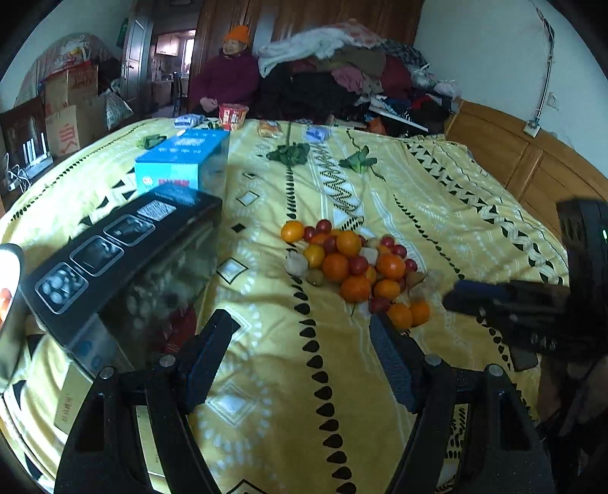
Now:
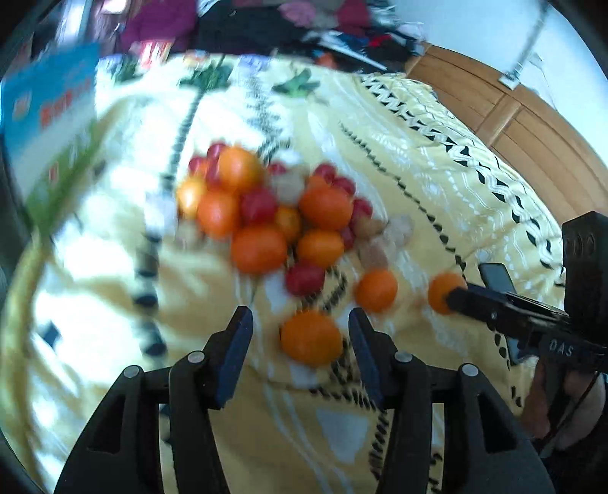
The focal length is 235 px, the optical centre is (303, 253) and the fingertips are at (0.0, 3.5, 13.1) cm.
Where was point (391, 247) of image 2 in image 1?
[428, 289]
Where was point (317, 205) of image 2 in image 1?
[385, 265]
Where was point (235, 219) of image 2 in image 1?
[346, 272]
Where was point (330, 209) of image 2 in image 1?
[393, 268]
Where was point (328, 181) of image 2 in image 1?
[390, 248]
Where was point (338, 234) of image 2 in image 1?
[397, 282]
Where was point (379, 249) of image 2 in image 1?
[420, 291]
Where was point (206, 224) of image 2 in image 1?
[328, 273]
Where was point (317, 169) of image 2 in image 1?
[383, 239]
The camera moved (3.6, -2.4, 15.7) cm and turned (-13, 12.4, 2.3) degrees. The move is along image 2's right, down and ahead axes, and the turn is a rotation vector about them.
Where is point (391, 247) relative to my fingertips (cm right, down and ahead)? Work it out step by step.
Same point in image 1: (428, 289)
Lens distortion: too large to triangulate
Estimated depth ≈ 20.7 cm
Right of the camera ≈ 8.2 cm
Down from the camera ≈ -0.6 cm
Offset = (right, down, depth) - fingertips = (8.2, -0.6, 20.7) - (0.0, 3.5, 13.1) = (8.2, -4.1, 7.6) cm
Between the fingers? no
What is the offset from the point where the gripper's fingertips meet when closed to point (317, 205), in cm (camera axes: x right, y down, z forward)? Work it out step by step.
Same point in image 1: (385, 265)
Lens distortion: too large to triangulate
Estimated depth ≈ 18.3 cm
Right of the camera ≈ 1.1 cm
Down from the camera ≈ -3.9 cm
Offset = (right, down, depth) - fingertips = (1.1, -3.9, 18.3) - (0.0, 3.5, 13.1) = (1.1, -7.4, 5.2) cm
Between the fingers? no
